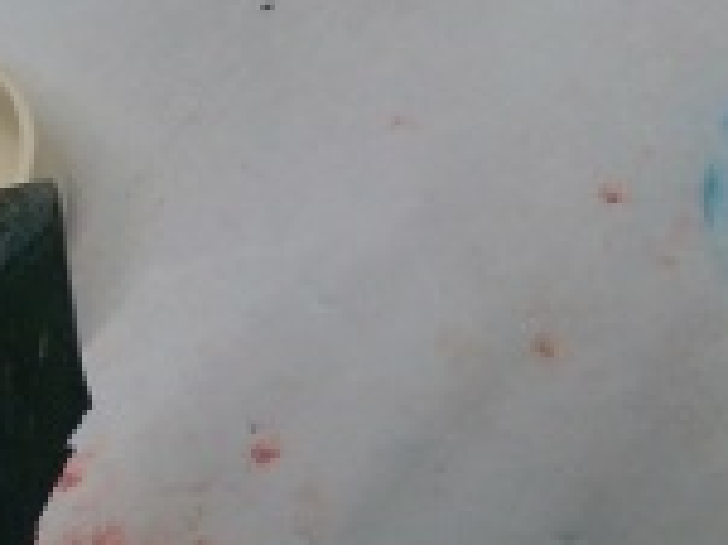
Q1. Tell me whether the surface at (209, 306) is closer to the camera than the surface at (204, 69).
A) No
B) Yes
A1. B) Yes

Q2. What depth does the camera see the surface at (118, 291) at?
A) 185 millimetres
B) 377 millimetres
A2. A) 185 millimetres

Q3. Say whether the surface at (537, 12) sits closer to the lens than the surface at (306, 523) does.
A) No
B) Yes
A3. A) No

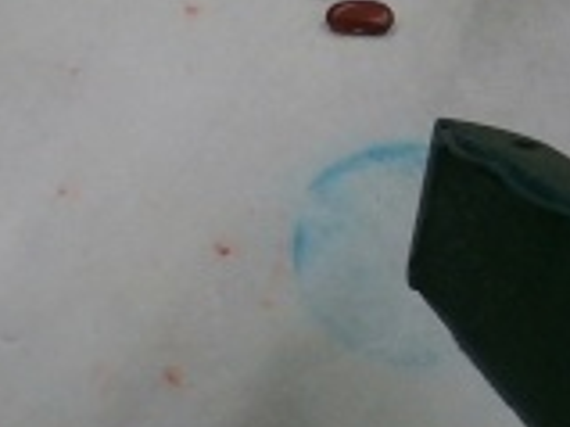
Q4. Tell me whether the surface at (155, 410) is closer to the camera than the table near (98, 98).
A) No
B) Yes
A4. B) Yes

Q5. What depth does the camera see the surface at (385, 145) at?
A) 94 millimetres
B) 176 millimetres
A5. B) 176 millimetres

Q6. Say whether the surface at (345, 34) sits closer to the lens than the surface at (464, 364) does.
A) Yes
B) No
A6. B) No

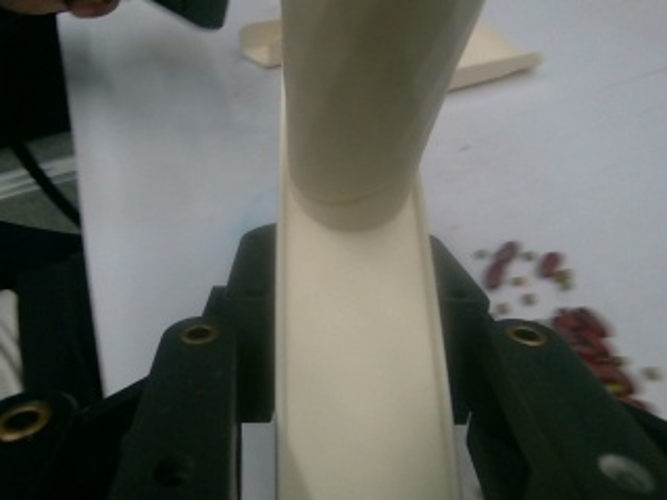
Q7. Tell me whether the surface at (61, 371) is closer to the camera than the surface at (301, 278).
A) No
B) Yes
A7. A) No

Q8. What depth does the camera see the surface at (557, 192) at?
A) 551 millimetres
B) 258 millimetres
A8. B) 258 millimetres

Q9. Say whether the brush near (363, 313) sits closer to the lens than the surface at (132, 192) does.
A) No
B) Yes
A9. B) Yes

